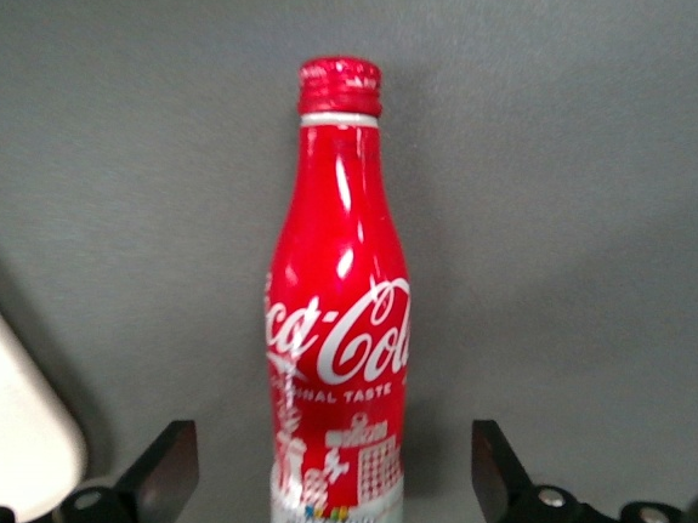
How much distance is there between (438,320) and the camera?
0.197 m

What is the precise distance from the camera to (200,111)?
7.37 inches

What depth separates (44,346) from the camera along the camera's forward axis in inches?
8.04

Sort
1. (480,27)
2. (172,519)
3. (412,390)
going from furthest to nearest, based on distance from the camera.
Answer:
(412,390), (480,27), (172,519)

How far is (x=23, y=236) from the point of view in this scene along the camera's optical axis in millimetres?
197

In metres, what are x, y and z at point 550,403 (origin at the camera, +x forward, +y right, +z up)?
(0.202, 0.088, -0.062)

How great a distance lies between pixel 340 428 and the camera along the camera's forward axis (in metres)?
0.143

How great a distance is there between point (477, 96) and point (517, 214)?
0.163ft

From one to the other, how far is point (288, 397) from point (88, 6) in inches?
6.58

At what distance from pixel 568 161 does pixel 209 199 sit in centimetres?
14.6

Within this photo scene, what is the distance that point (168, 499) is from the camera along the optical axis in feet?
0.392

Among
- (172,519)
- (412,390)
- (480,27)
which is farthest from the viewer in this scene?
(412,390)

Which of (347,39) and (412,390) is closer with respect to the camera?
(347,39)

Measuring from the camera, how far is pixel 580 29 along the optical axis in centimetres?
17.9

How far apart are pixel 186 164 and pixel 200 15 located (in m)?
0.057

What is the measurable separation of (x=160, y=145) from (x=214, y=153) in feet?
0.071

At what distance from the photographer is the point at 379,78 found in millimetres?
149

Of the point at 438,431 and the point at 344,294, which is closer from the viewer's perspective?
the point at 344,294

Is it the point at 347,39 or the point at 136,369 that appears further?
the point at 136,369

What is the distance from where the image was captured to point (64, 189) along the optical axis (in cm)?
19.3

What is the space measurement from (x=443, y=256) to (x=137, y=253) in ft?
0.418

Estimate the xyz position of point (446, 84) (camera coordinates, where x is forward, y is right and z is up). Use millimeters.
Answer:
(183, 38, 69)

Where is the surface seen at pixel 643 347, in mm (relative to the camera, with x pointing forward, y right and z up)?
(197, 127, -37)
